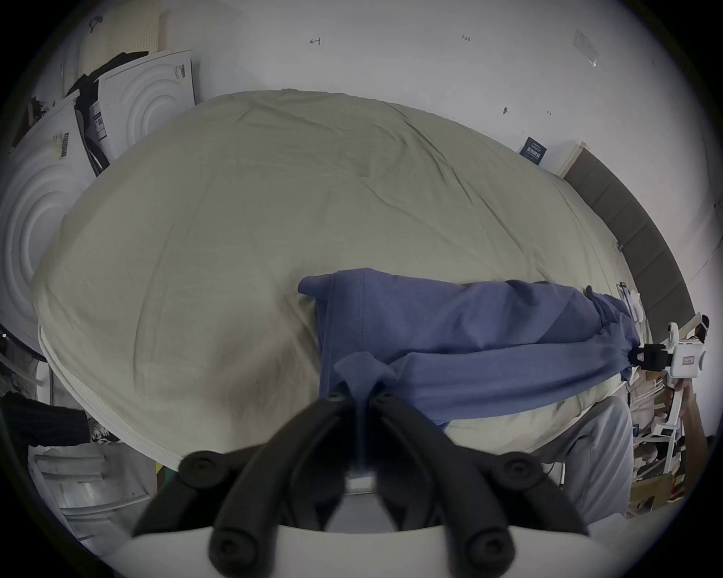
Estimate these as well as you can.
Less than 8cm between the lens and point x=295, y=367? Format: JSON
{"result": false}

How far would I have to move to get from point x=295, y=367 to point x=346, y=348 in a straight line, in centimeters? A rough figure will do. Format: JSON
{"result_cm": 4}

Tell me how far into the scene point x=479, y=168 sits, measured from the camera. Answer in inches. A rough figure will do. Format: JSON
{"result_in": 16}

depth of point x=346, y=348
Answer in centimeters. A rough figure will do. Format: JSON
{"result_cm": 13}

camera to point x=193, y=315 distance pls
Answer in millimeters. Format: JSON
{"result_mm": 145}

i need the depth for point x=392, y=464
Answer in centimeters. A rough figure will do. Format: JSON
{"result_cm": 6}

